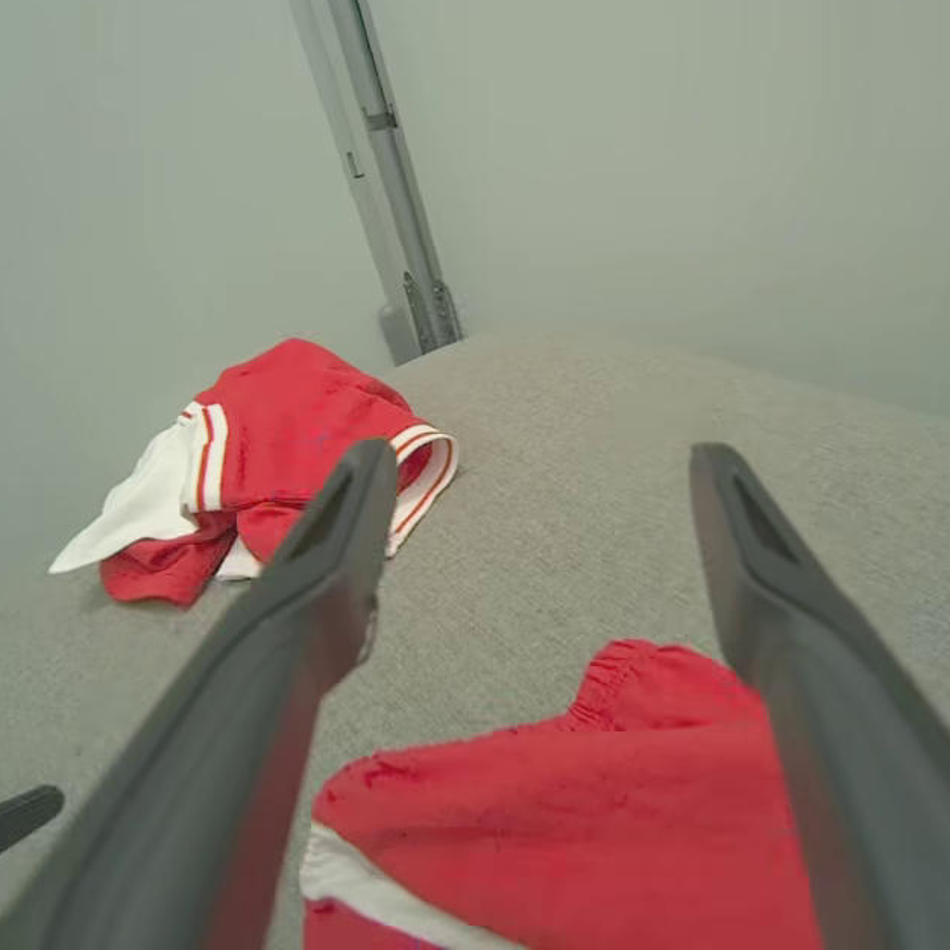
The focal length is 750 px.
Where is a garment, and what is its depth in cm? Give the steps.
Position in the image: (196, 515)
Edge pixels: (184, 604), (369, 377)
Apparent span = sqrt((369 - 184)^2 + (604 - 377)^2) = 293 px
Real span: about 15.7 cm
Depth = focal length * real span / apparent span = 750 * 15.7 / 293 = 40.2 cm
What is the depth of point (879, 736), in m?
0.067
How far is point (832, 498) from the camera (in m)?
0.338
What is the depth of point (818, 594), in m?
0.080
